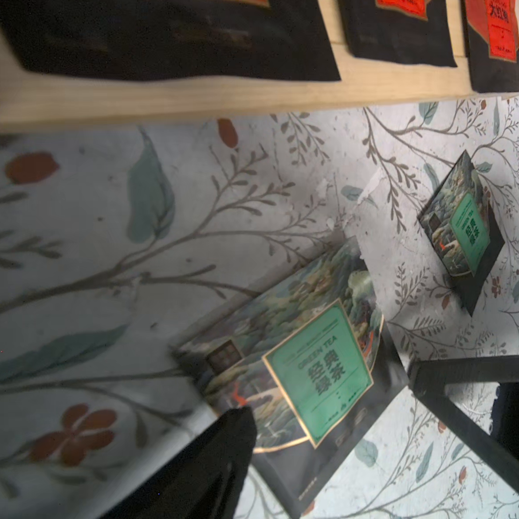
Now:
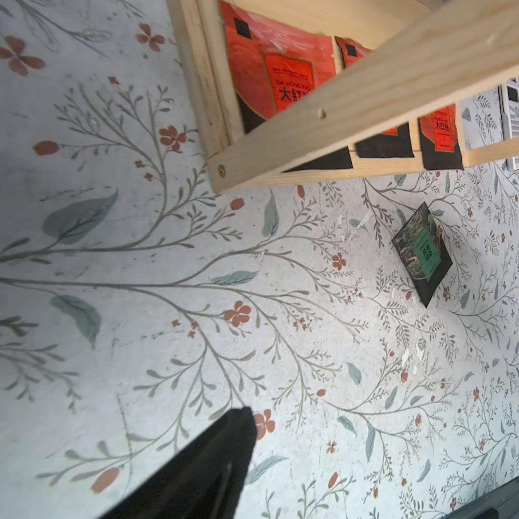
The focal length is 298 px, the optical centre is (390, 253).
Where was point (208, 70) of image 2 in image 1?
out of view
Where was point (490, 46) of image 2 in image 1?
out of view
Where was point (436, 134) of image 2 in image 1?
[491, 27]
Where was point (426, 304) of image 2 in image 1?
[471, 310]
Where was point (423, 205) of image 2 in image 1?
[464, 155]
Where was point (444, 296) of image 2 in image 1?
[493, 292]
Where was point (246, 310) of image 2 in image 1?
[103, 420]
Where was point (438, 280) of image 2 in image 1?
[487, 271]
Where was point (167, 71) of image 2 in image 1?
out of view
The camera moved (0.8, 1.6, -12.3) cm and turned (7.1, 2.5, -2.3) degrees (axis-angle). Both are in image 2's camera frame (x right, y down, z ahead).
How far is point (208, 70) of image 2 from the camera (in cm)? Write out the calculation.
Same point in image 1: out of view, so can't triangulate
Depth by eye ≈ 16.6 cm
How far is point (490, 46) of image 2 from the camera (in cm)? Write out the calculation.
Same point in image 1: out of view, so can't triangulate
Depth by eye ≈ 6.7 cm
